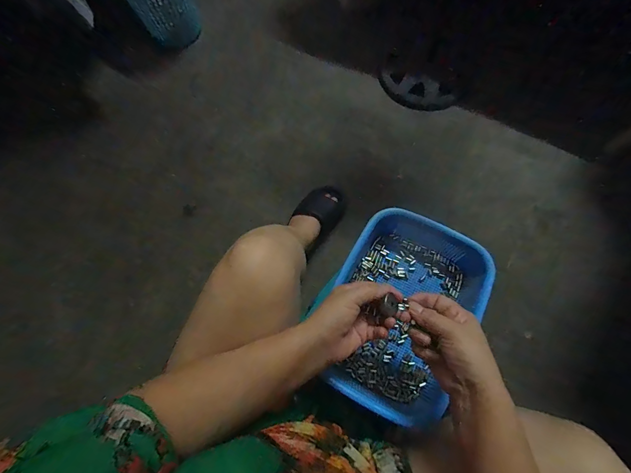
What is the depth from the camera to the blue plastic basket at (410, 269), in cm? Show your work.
Opposite edges: (445, 225), (355, 402)
Real span across the view ~ 31.8 cm
Span in the image = sqrt((445 - 355)**2 + (402 - 225)**2) = 199 px
Focal length ~ 310 px
Depth = focal length * real span / span in the image = 310 * 31.8 / 199 = 49.5 cm
